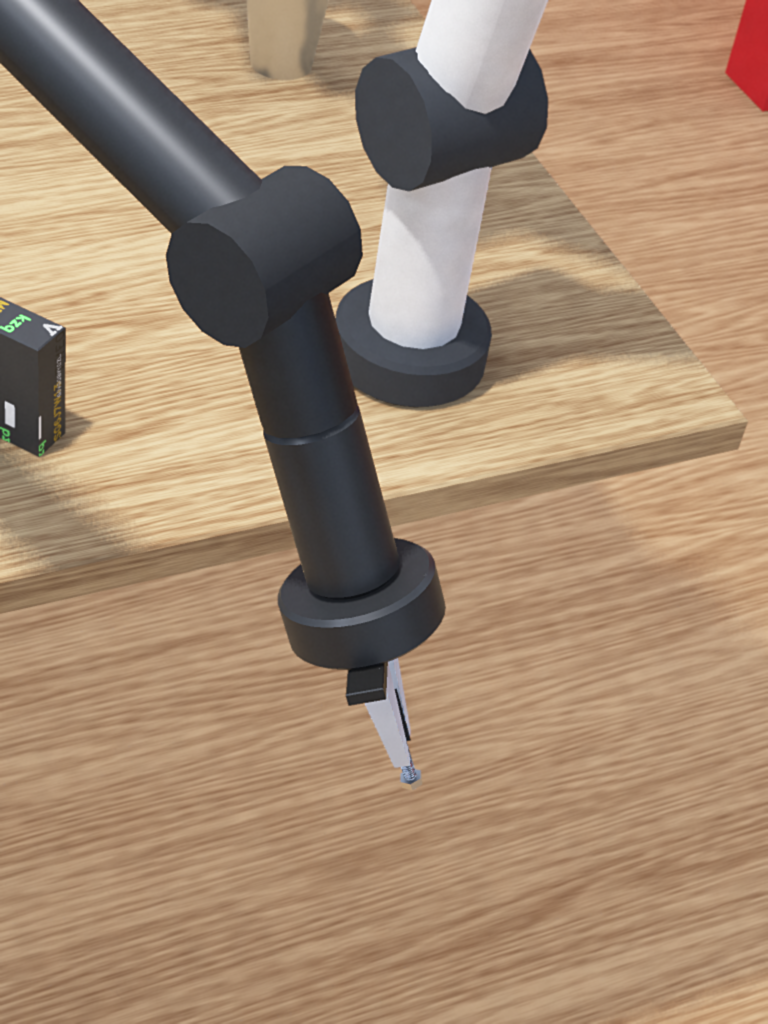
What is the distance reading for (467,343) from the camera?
119.1cm

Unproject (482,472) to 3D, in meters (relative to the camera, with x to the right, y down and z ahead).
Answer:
(0.062, -0.025, 1.157)

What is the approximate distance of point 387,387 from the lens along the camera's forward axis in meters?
1.179

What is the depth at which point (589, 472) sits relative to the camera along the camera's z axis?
119.7 cm

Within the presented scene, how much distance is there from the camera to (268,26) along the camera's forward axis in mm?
1419

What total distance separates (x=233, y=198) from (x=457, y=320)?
50.0 centimetres

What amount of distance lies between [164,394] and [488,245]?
0.294m

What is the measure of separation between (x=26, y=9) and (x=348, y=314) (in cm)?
50.6

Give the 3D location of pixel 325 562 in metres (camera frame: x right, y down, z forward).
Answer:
(-0.024, 0.021, 0.754)

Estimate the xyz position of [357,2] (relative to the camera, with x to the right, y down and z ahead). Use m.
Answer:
(-0.023, -0.434, 1.558)

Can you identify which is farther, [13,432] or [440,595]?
[13,432]

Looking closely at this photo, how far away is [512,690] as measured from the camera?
6.939 feet

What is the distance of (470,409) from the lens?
3.933 feet

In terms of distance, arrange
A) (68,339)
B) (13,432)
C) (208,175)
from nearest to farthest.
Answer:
(208,175) → (13,432) → (68,339)

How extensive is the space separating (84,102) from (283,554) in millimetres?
1535

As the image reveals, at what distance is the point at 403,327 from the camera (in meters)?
1.171

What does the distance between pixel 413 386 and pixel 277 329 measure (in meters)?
0.476

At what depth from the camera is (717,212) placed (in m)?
2.870

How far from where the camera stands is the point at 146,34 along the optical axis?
148.0 centimetres

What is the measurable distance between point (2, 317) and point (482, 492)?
318mm

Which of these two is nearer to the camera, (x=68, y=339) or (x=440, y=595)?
(x=440, y=595)

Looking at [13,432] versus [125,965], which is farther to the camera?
[125,965]

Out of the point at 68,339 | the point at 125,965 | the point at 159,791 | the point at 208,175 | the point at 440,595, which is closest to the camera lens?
the point at 208,175
